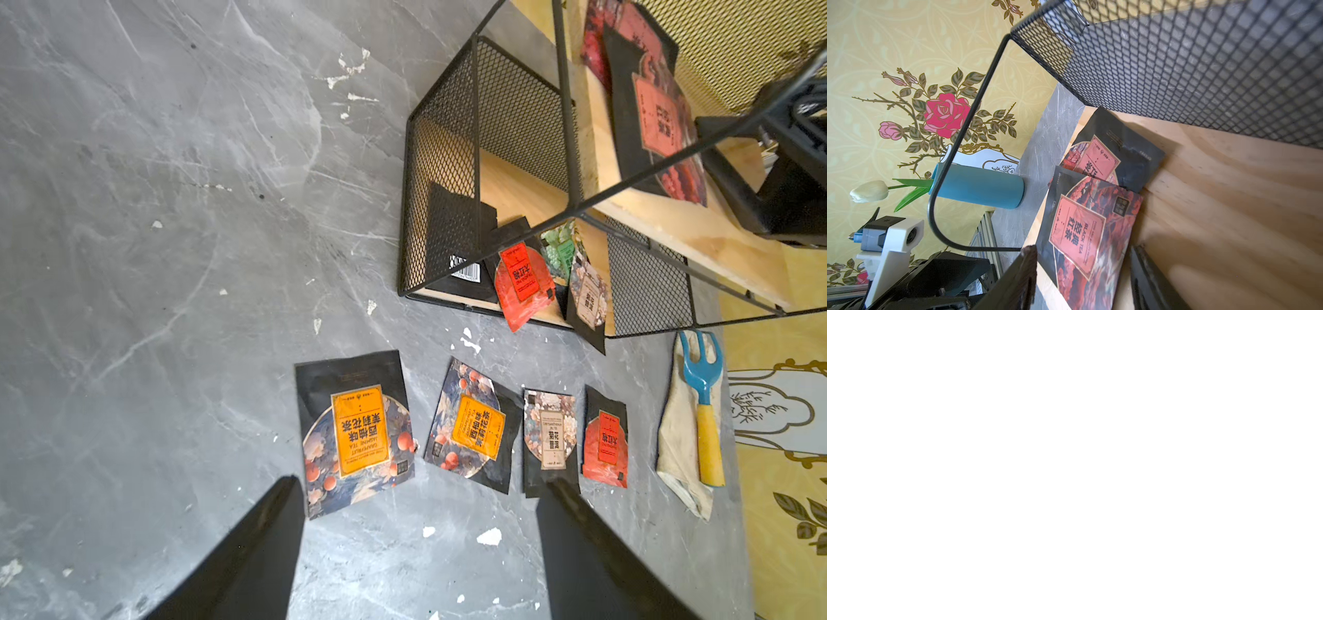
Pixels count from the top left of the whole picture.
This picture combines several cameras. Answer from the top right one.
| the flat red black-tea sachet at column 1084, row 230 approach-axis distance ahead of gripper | 2.1 centimetres |
